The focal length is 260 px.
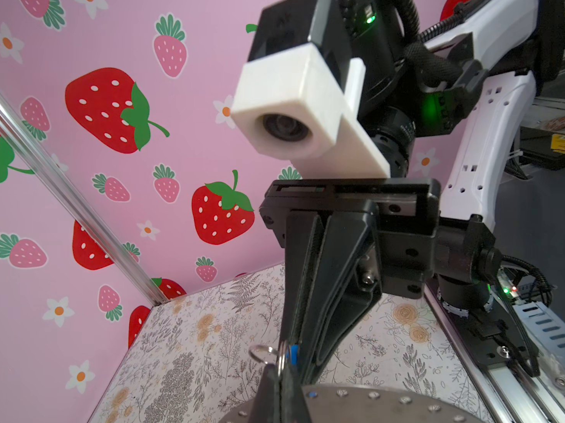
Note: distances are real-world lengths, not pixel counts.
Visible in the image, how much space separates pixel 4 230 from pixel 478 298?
2.894 feet

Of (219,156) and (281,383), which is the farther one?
(219,156)

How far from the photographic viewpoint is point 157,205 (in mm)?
690

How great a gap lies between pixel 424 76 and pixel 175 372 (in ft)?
2.052

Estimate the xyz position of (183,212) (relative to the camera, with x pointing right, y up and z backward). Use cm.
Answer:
(-26.9, -0.5, -69.4)

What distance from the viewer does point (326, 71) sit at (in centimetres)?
9.0

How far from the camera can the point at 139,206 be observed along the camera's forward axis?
0.692 meters

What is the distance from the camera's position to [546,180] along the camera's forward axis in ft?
1.747

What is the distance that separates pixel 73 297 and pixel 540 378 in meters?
0.866

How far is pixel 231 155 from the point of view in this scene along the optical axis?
622mm

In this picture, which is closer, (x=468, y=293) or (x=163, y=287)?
(x=468, y=293)

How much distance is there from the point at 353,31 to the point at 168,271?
792 millimetres

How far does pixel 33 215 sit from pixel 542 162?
1.136 metres

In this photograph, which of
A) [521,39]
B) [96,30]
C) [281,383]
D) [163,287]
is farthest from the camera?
[163,287]

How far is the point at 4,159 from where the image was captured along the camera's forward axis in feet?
1.901

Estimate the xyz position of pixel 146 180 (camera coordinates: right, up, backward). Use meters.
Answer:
(-0.346, 0.071, -0.658)

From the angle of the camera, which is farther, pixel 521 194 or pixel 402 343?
pixel 521 194

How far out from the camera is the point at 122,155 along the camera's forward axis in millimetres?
631

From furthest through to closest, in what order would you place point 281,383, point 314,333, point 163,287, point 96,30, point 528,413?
point 163,287 > point 96,30 > point 528,413 > point 314,333 > point 281,383

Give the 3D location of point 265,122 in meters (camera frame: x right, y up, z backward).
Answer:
(-0.006, 0.029, -0.094)

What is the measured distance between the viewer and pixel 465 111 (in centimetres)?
21.3

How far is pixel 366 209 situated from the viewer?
128 millimetres

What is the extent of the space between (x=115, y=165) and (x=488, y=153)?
743mm
